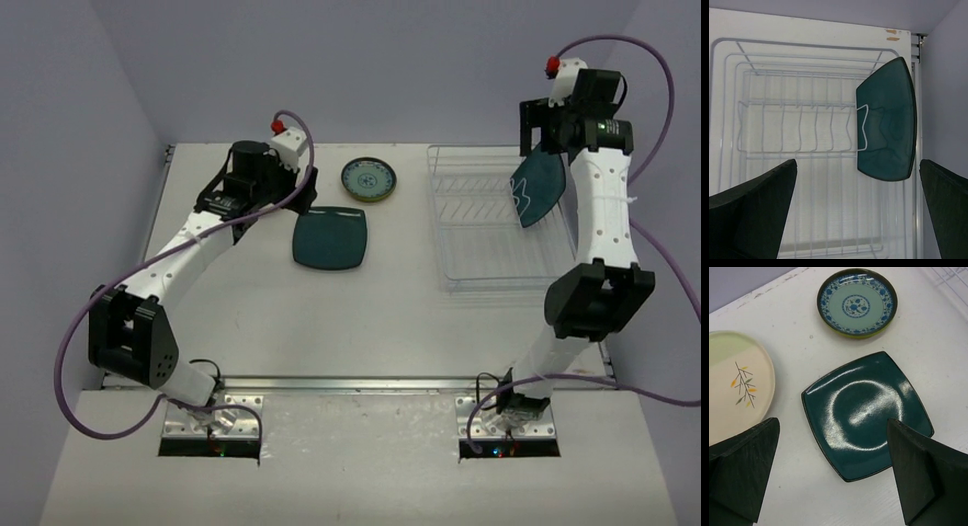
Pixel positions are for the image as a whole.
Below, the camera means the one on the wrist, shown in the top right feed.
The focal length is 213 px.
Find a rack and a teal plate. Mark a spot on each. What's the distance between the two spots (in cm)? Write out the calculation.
Rack: pixel (801, 102), depth ≈ 44.3 cm
Teal plate: pixel (887, 121), depth ≈ 32.4 cm
Difference across the image ≈ 17.1 cm
Depth difference = 44.3 - 32.4 = 11.9 cm
Straight-line distance = √(difference across the image² + depth difference²) = √(17.1² + 11.9²) = 20.8 cm
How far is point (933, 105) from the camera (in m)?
0.49
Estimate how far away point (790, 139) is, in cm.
43.4
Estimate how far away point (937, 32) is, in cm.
48.2
